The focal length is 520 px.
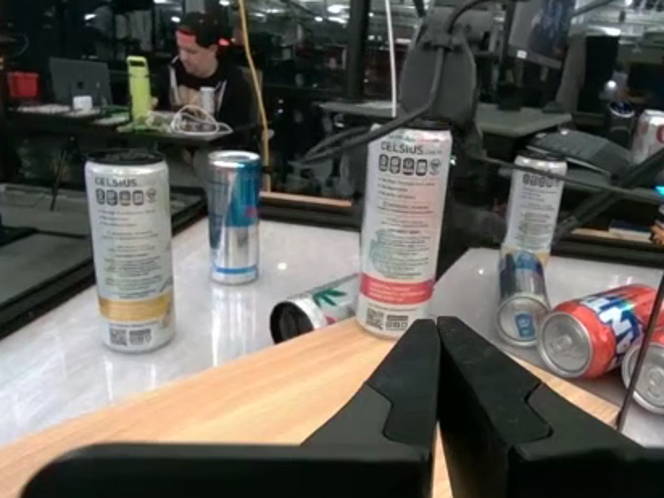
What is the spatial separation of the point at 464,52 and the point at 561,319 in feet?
0.743

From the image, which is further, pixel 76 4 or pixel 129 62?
pixel 76 4

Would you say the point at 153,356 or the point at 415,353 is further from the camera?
the point at 153,356

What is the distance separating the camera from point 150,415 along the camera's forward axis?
29.5 cm

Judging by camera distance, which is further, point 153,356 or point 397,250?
point 153,356

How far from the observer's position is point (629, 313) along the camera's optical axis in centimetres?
41.3

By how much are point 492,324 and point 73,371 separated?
14.71 inches

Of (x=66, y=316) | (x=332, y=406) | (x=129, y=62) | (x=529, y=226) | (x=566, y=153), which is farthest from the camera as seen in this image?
(x=129, y=62)

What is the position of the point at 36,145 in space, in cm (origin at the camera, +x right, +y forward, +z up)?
(-194.5, 363.1, 68.3)

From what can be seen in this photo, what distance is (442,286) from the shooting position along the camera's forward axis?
0.604 meters

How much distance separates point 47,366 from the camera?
418mm

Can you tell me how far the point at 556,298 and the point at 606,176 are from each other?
50.1cm

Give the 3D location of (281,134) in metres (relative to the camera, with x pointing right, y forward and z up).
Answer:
(-0.328, 3.522, 0.762)

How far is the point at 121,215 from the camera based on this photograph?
1.295 ft

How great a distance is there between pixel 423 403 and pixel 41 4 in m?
3.742

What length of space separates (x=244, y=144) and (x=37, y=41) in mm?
1688

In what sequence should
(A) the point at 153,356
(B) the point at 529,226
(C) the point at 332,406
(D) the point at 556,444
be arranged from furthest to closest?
(B) the point at 529,226 > (A) the point at 153,356 > (C) the point at 332,406 > (D) the point at 556,444

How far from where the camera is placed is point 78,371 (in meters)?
0.415

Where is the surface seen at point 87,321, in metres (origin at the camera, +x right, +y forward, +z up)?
(-0.216, 0.485, -0.065)

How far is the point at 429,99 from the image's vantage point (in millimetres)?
396

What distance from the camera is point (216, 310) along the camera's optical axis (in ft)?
1.703

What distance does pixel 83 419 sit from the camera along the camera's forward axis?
0.289 meters

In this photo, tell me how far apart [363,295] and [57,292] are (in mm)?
315
